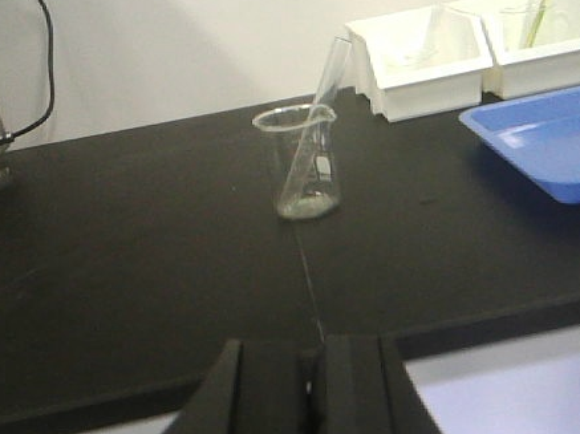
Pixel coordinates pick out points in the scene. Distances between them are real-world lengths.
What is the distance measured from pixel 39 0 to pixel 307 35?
1.400 ft

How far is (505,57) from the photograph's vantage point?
2.774 ft

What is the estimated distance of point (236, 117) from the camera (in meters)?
1.07

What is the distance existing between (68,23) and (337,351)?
107.9cm

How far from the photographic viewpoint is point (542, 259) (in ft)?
1.63

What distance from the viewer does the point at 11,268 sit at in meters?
0.66

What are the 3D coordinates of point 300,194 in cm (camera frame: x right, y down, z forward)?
(1.1, -2.2, 64.0)

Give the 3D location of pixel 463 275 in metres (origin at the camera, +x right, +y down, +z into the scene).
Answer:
(0.134, 0.045, 0.498)

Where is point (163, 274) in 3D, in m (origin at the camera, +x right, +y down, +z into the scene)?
(-0.113, 0.052, 0.592)

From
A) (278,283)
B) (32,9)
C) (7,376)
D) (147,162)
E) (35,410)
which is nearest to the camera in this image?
(35,410)

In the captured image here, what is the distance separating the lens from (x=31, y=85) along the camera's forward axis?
1.09 m

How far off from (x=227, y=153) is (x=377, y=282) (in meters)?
0.44

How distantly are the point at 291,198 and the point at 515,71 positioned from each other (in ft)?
1.35

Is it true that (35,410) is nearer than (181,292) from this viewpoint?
Yes

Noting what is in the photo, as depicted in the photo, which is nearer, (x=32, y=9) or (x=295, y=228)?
(x=295, y=228)

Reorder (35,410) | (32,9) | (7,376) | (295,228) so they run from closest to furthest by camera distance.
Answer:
1. (35,410)
2. (7,376)
3. (295,228)
4. (32,9)

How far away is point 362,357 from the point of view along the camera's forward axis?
106 millimetres

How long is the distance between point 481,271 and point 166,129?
27.58 inches

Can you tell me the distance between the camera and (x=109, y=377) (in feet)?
1.52

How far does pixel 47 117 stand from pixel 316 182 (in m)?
0.62

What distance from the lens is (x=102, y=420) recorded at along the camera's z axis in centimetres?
44.7

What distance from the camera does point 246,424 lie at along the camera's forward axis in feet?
0.31

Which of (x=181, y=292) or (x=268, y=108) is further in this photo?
(x=268, y=108)
